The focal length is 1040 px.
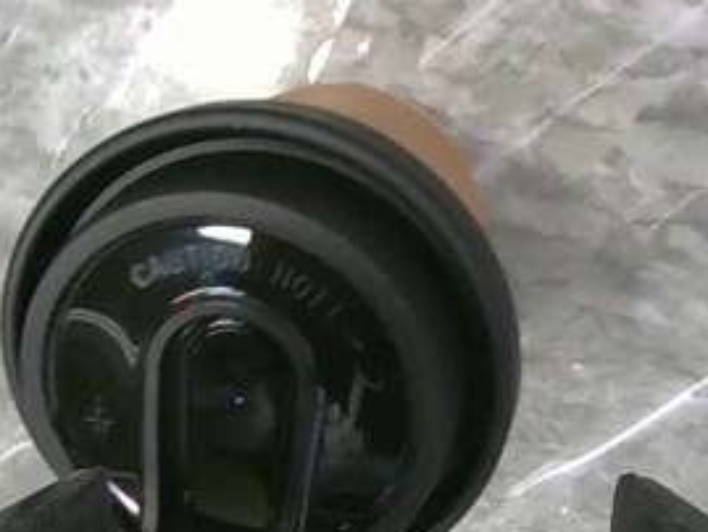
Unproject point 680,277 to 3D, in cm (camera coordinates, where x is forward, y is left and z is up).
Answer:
(25.2, -8.0, -0.3)

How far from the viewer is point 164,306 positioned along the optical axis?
161 mm

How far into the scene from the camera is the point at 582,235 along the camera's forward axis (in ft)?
0.830

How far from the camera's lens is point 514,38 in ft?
0.788

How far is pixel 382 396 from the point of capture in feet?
0.524

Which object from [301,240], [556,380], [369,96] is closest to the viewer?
[301,240]

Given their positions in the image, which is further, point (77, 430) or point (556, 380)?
point (556, 380)

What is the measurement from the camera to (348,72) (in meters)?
0.251

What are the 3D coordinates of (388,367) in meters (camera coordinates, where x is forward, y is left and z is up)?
(0.158, -0.005, -0.016)

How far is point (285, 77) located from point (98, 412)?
111 mm

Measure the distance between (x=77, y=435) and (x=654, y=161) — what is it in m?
0.146

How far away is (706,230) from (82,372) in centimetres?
15.2

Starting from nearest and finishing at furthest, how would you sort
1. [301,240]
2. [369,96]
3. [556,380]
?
[301,240], [369,96], [556,380]

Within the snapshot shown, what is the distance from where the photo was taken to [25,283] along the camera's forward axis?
17.7cm

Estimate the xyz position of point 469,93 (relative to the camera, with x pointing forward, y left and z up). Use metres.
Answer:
(0.247, -0.027, 0.040)

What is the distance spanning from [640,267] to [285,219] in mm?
128

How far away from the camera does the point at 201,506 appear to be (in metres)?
0.171

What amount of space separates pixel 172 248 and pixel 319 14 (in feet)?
0.350

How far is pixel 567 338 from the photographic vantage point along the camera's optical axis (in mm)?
263

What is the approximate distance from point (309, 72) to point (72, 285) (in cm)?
10.6

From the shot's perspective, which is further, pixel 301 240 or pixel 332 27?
pixel 332 27

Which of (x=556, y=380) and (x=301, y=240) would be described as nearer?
(x=301, y=240)

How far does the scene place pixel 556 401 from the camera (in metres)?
0.270
